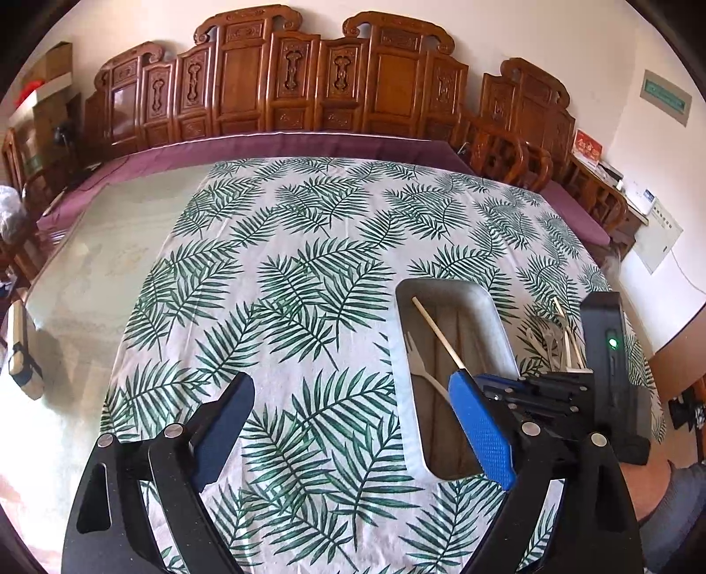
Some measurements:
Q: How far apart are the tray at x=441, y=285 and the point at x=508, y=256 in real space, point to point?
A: 233 millimeters
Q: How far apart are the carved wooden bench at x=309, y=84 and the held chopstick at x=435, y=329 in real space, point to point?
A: 1194 millimeters
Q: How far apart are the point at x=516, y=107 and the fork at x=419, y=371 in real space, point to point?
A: 1524 millimeters
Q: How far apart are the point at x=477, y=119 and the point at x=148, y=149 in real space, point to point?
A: 1590 millimeters
